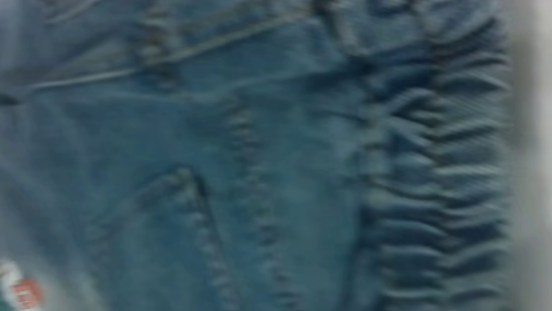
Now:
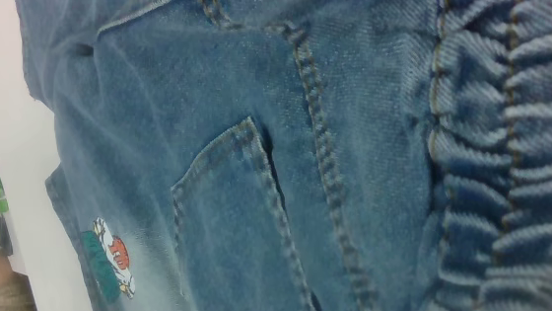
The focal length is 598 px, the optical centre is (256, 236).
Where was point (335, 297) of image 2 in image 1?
out of view
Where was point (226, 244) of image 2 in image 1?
[154, 278]
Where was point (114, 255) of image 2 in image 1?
[18, 295]
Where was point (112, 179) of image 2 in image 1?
[22, 220]
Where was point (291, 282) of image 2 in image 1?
[221, 309]
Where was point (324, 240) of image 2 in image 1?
[256, 270]
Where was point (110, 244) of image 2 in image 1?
[14, 284]
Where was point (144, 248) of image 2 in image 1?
[55, 286]
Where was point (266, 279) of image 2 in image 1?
[196, 308]
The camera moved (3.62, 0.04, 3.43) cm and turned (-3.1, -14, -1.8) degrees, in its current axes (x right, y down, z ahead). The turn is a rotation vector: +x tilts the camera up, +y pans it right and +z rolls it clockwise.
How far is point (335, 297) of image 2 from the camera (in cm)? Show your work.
Same point in image 1: out of view, so can't triangulate
Estimated depth: about 21.0 cm
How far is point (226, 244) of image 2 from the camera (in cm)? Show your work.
Same point in image 1: (154, 278)
Lens distortion: small
Corrected for the turn = (154, 278) rotated by (3.1, 14, 1.8) degrees = (301, 244)
Disparity in x = 301 - 226 = 75 px
Pixels from centre = 301 - 256 = 45 px
Depth = (focal length * move right - pixels from centre * move ahead) / disparity = (598 * 3.62 - 45 * 3.43) / 75 = (2164.76 - 154.35) / 75 = 2010.41 / 75 = 26.8 cm
